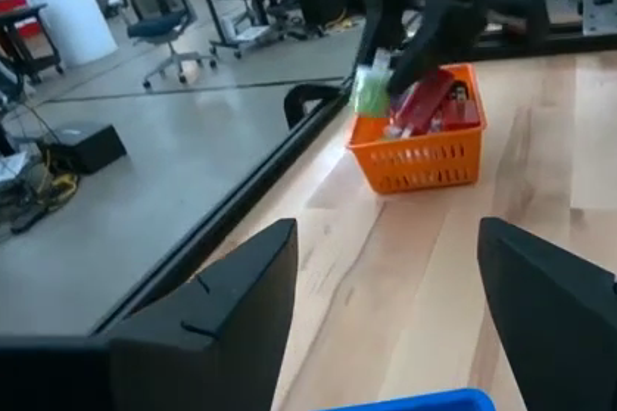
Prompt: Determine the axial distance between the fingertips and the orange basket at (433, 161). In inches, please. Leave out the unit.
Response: 10.5

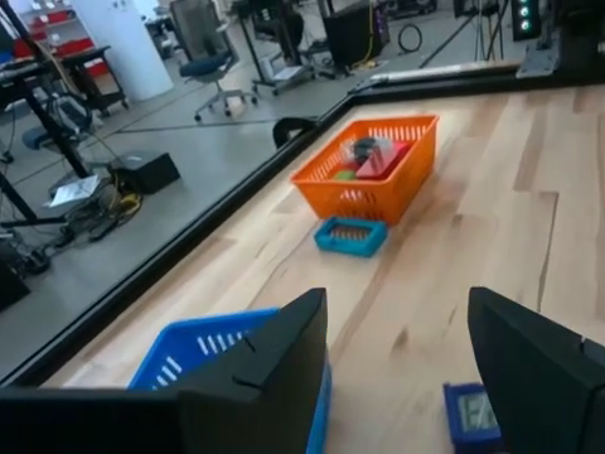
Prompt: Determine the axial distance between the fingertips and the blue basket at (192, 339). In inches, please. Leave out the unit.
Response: 5.1

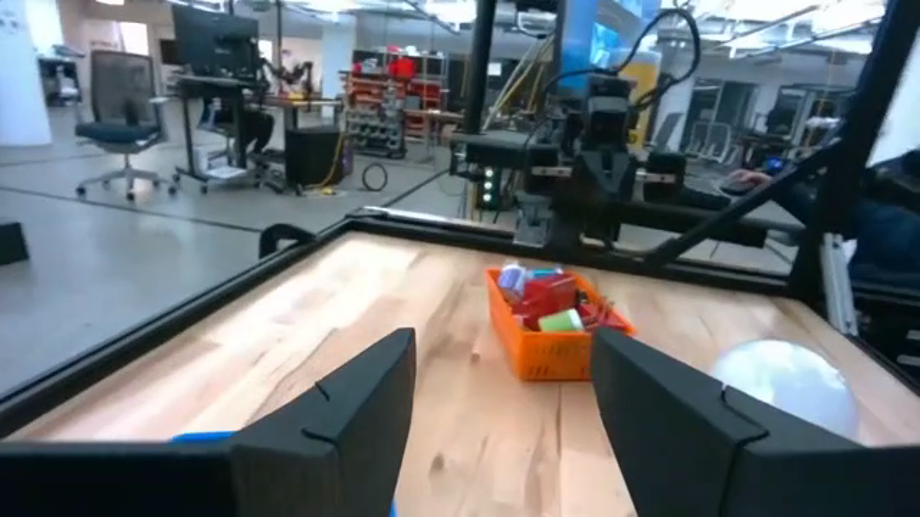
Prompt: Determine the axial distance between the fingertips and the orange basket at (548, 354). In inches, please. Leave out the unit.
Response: 10.3

